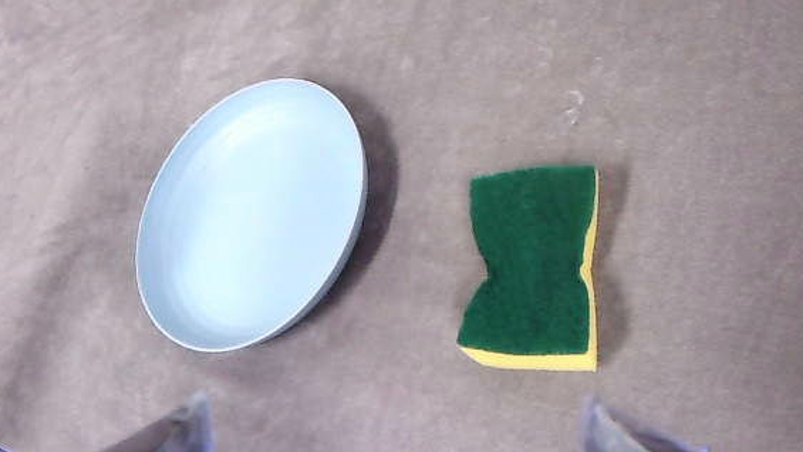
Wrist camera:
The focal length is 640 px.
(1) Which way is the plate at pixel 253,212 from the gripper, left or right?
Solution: left
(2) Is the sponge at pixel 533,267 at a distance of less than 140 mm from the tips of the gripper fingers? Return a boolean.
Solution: False
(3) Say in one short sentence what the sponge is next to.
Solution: The sponge is next to a light blue oval dish.
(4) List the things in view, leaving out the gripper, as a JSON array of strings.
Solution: ["light blue oval dish", "green and yellow sponge", "greyish-brown cloth"]
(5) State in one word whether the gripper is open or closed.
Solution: Open
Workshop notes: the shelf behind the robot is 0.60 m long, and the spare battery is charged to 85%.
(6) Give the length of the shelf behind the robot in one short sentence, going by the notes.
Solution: The shelf behind the robot is 0.60 m long.
